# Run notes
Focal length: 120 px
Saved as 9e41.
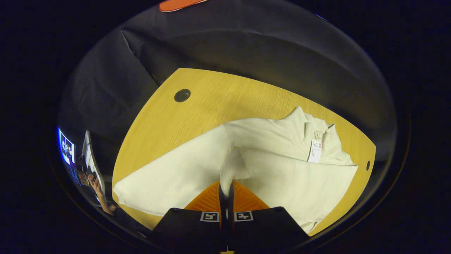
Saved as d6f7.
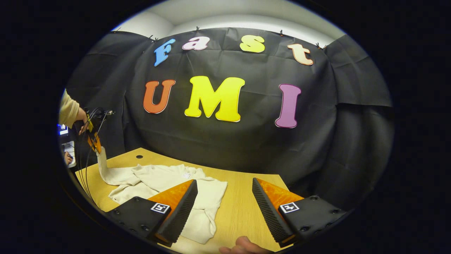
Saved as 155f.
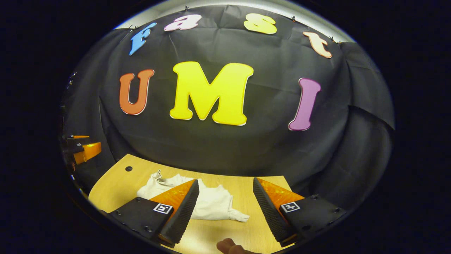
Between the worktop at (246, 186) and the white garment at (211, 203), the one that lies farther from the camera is the worktop.
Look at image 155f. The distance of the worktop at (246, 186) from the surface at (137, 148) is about 74.5 centimetres.
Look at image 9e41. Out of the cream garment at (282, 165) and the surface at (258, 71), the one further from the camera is the surface at (258, 71).
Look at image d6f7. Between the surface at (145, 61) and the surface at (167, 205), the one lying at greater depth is the surface at (145, 61).
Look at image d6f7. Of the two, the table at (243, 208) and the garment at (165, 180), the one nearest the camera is the table.
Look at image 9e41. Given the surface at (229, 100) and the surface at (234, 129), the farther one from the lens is the surface at (229, 100).
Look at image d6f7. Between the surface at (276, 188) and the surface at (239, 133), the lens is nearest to the surface at (276, 188).
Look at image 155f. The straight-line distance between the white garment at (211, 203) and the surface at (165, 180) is 28.2 centimetres.
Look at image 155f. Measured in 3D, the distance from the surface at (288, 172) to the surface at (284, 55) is 78.0 centimetres.
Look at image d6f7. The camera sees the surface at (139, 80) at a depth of 67.6 centimetres.
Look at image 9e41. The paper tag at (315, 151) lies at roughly 20.7 centimetres from the camera.
